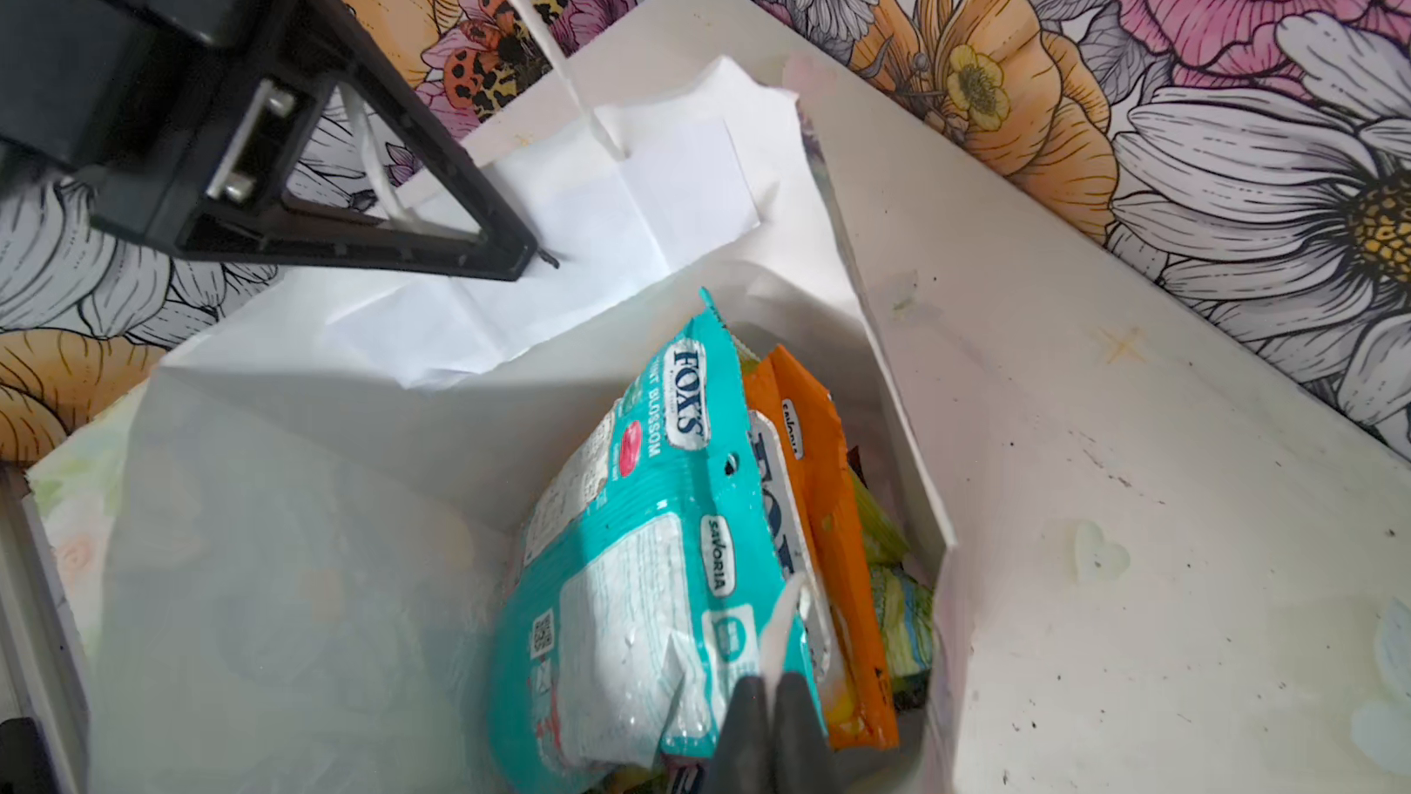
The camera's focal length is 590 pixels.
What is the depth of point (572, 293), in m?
0.210
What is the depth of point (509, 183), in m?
0.184
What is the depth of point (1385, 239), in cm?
29.9
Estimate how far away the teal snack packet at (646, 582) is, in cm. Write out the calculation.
Physical span ≈ 15.3 cm
Opposite edges: (580, 793), (726, 330)
Span in the image = √((726 − 580)² + (793 − 330)²) = 485 px
Distance from the camera = focal length × physical span ÷ span in the image = 590 × 15.3 ÷ 485 = 18.6 cm
